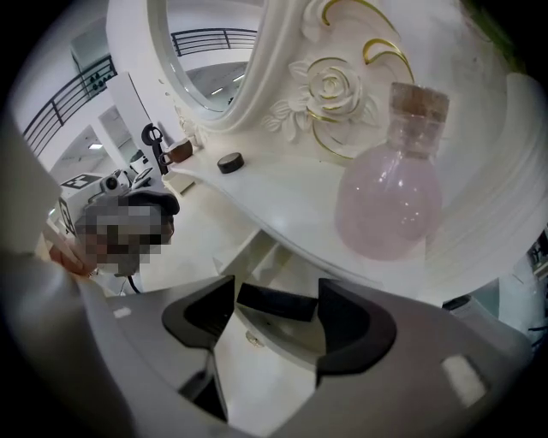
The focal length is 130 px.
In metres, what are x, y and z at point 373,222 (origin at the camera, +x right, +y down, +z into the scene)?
(0.062, 0.005, 0.071)

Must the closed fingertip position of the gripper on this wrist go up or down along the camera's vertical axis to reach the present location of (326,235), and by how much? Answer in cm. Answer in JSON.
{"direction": "up", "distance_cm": 3.5}

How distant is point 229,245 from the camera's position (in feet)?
0.751

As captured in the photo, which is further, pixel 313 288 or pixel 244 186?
pixel 244 186

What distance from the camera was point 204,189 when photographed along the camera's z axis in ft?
1.294

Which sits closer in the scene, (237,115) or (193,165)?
(237,115)

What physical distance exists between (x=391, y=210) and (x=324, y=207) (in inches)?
2.70

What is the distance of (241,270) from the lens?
14.9 centimetres

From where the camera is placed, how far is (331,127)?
128mm

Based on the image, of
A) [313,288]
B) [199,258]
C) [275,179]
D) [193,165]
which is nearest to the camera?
[313,288]

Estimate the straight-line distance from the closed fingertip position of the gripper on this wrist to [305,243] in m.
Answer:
0.043

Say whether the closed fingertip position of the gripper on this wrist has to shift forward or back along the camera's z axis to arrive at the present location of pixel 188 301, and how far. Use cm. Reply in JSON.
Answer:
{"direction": "back", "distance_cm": 6.2}

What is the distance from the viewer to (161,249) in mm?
263

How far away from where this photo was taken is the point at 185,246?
25.1 centimetres

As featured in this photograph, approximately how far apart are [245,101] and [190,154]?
370 millimetres

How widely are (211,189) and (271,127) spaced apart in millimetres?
280

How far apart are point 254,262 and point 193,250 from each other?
16.3 centimetres

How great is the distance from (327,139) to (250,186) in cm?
12.0

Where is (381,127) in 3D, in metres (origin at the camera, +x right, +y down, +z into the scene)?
(0.105, -0.088, 0.093)

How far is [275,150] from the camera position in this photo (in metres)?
0.222

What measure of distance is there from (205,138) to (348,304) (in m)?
0.504

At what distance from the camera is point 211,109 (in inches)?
10.59

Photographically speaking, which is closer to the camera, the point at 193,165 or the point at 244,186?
the point at 244,186

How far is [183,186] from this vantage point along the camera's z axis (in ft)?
1.310

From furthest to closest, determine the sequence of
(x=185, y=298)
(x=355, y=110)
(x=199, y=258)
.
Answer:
1. (x=199, y=258)
2. (x=355, y=110)
3. (x=185, y=298)

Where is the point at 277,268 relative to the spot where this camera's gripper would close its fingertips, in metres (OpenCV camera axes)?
(0.009, 0.019, 0.062)

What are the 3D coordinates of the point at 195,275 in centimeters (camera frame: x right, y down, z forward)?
(-14.8, 11.1, 20.0)
